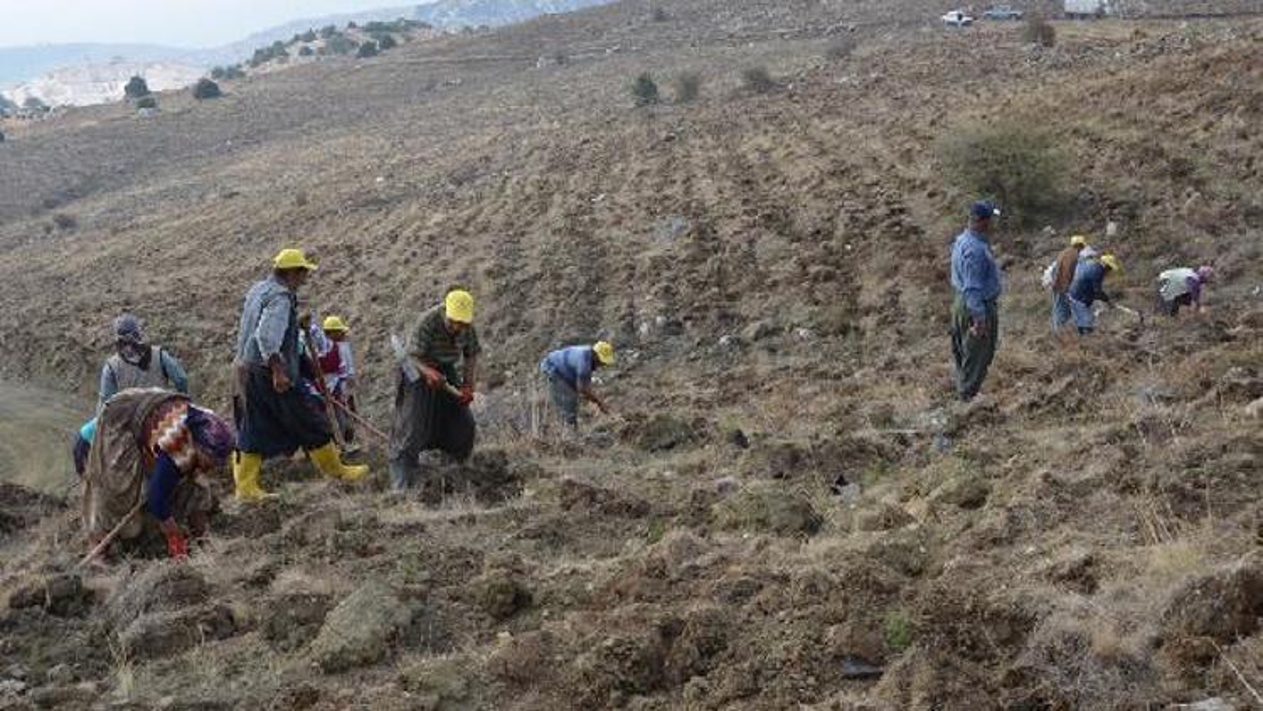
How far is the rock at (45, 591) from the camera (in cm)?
541.4
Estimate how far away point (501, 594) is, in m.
4.922
